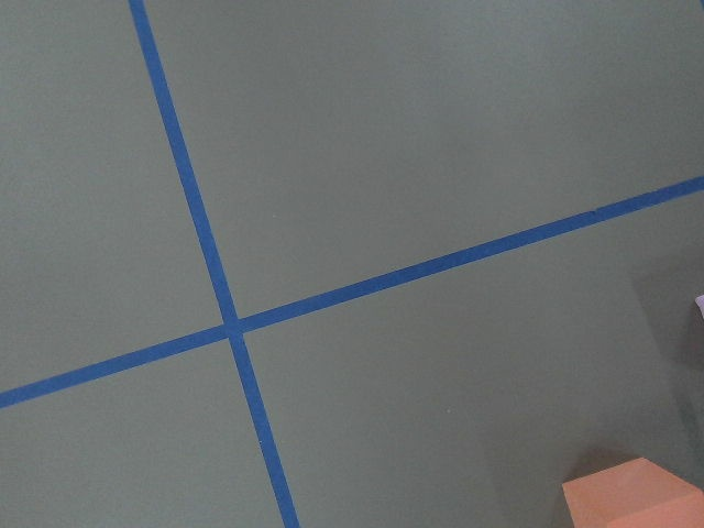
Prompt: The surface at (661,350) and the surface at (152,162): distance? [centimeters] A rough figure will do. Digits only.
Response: 39

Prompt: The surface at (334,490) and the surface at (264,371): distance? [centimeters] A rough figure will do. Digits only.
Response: 10

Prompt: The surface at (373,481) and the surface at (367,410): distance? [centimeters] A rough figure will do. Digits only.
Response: 5

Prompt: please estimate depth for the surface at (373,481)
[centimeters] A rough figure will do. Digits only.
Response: 36

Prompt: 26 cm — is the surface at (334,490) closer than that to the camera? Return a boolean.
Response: False

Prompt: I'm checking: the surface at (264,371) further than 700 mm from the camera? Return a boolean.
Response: False

